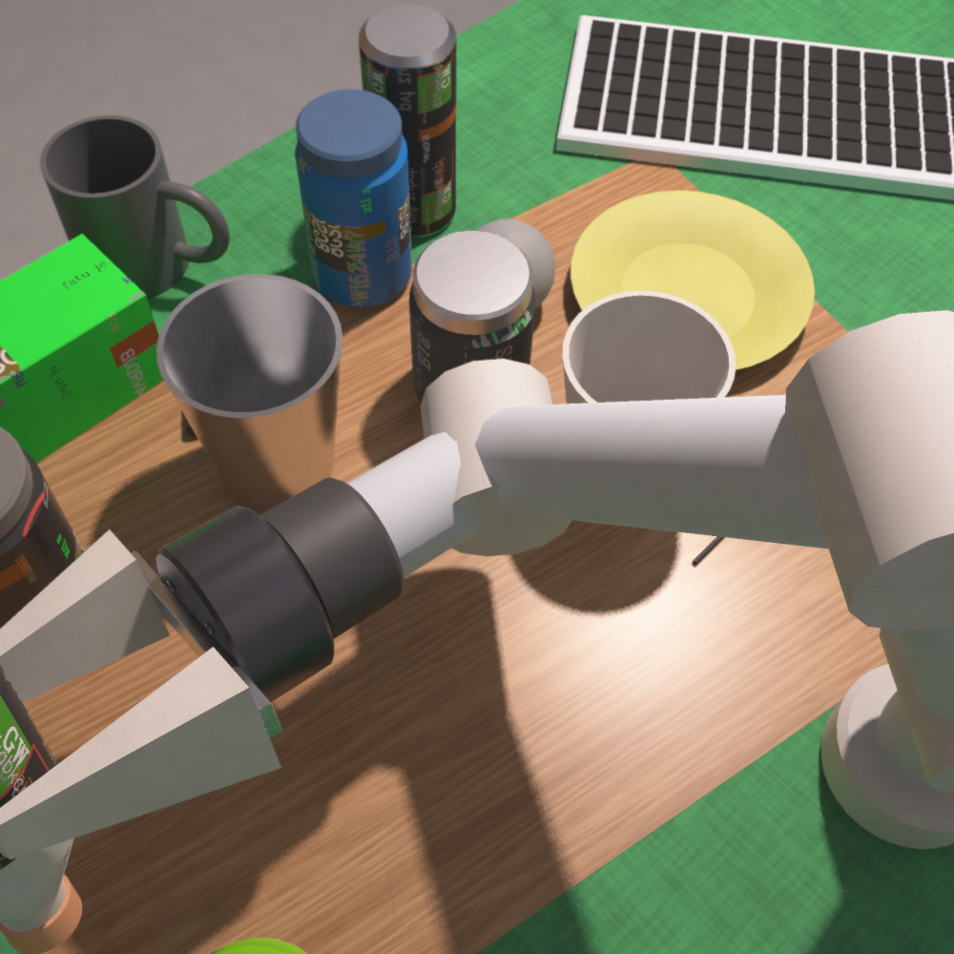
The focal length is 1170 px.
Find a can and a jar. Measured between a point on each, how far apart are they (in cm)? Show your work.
Can: at (422, 100), depth: about 64.1 cm
Jar: at (355, 197), depth: about 62.0 cm
Gap in the image plane: about 6.7 cm
Depth gap = 64.1 - 62.0 = 2.1 cm
Distance = sqrt(gap in the image plane^2 + depth gap^2) = sqrt(6.7^2 + 2.1^2) = 7.0 cm
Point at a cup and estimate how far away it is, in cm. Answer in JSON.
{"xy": [253, 369], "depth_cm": 62.0}
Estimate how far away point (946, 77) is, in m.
0.80
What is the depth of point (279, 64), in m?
2.15
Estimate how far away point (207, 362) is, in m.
0.60
